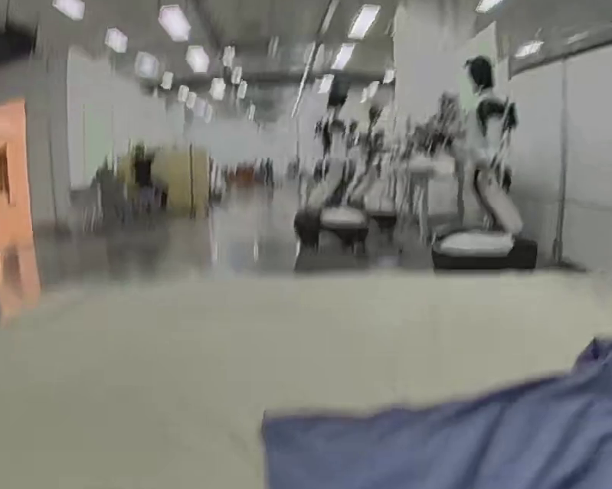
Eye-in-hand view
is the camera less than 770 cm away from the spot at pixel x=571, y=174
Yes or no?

Yes.

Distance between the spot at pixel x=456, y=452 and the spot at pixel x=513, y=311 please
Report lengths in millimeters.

~539 mm

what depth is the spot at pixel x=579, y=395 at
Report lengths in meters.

Roughly 0.472 m.

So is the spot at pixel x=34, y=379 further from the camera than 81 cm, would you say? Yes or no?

No.

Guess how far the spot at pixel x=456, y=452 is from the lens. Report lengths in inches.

Somewhere near 15.3 in.

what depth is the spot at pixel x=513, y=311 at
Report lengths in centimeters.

Maybe 84.1 cm.

